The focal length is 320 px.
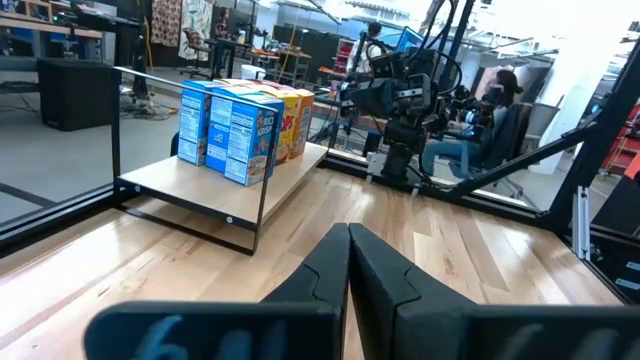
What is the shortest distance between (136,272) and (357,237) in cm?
31.2

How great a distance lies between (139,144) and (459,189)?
2.67 metres

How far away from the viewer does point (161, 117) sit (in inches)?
137.28

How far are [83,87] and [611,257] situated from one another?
135.86 inches

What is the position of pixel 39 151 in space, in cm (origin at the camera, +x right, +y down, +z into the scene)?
(-199.1, -22.2, 225.7)

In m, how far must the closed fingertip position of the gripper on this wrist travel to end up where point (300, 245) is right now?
0.34

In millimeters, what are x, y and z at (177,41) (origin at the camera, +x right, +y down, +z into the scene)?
(-1530, -1495, 3399)

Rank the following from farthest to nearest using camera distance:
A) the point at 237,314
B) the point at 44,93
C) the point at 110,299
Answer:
the point at 44,93
the point at 110,299
the point at 237,314

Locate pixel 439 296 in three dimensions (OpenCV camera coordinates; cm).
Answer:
(2.2, 2.1, 6.0)

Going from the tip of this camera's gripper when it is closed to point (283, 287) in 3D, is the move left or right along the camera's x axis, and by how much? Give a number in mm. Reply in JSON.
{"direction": "left", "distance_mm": 18}

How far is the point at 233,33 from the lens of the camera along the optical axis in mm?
3615

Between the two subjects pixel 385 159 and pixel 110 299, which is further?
pixel 385 159

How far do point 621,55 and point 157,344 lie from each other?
4.83 meters

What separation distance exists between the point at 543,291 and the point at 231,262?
43.6 centimetres

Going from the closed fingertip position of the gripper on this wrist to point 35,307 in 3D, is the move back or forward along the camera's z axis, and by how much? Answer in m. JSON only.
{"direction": "forward", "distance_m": 0.152}

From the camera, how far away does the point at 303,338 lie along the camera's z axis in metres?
0.04

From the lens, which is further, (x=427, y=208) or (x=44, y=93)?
(x=44, y=93)

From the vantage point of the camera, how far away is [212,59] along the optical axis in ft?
11.56

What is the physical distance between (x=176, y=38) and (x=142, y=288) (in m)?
3.73

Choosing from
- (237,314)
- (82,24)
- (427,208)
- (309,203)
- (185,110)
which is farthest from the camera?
(82,24)

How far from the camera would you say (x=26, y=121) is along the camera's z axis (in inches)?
106.74

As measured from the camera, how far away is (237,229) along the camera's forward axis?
1.435 feet

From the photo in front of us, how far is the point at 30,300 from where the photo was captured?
0.27 metres

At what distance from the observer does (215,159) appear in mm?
485

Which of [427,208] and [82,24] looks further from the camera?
[82,24]

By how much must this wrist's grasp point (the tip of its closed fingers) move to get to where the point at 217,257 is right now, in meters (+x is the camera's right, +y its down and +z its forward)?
(-0.131, 0.067, 0.264)

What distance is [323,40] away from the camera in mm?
3418
